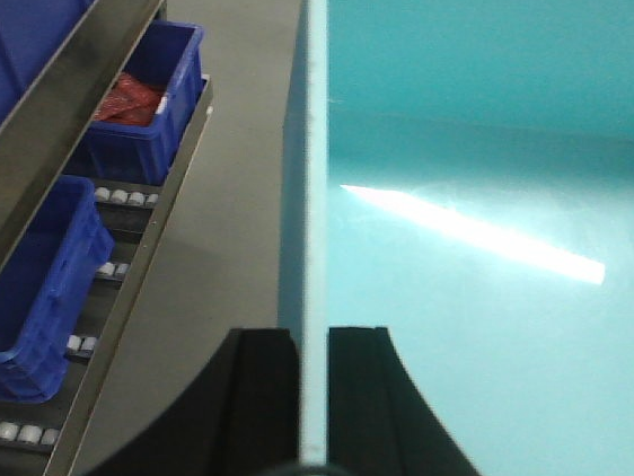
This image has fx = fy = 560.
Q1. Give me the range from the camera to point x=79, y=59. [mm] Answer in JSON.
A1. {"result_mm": 582}

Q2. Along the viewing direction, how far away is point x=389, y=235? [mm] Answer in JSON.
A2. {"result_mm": 228}

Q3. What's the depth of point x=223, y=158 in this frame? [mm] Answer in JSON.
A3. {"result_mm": 1634}

